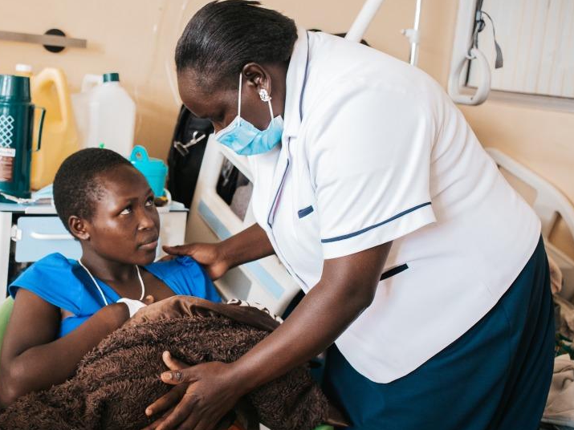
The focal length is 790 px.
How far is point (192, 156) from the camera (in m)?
2.453
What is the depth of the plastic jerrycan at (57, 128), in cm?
222.5
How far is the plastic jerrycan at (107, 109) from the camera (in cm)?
235.0
